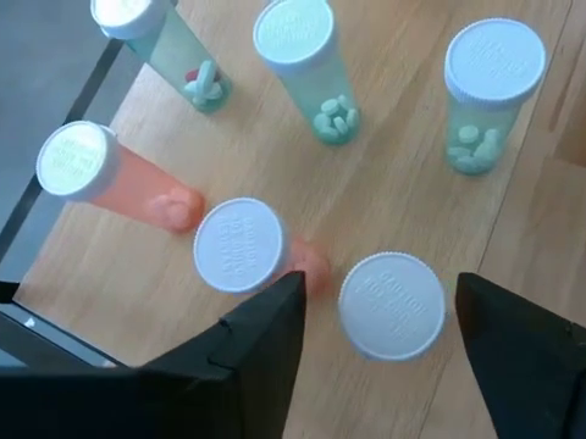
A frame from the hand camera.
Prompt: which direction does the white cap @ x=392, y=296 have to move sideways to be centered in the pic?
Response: left

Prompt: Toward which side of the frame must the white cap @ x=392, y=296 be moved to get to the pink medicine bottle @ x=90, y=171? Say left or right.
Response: left

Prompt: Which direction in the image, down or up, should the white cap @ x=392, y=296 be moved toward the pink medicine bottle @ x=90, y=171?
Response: up

